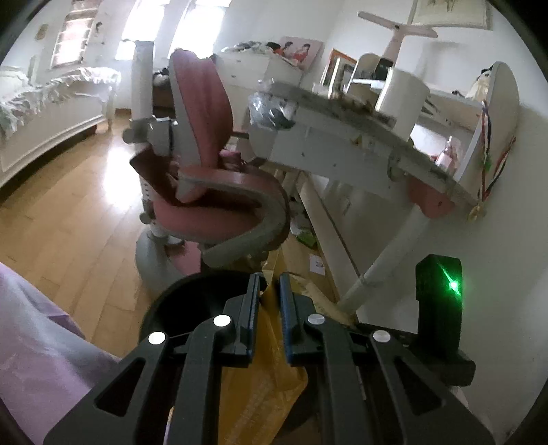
- closer: the chair near (206,144) or the surface at (287,294): The surface at (287,294).
- farthest of the black bin near (182,294) and the surface at (147,111): The surface at (147,111).
- viewer distance to the surface at (276,65): 1.579 m.
- the surface at (359,295) camera distance: 0.569 m.
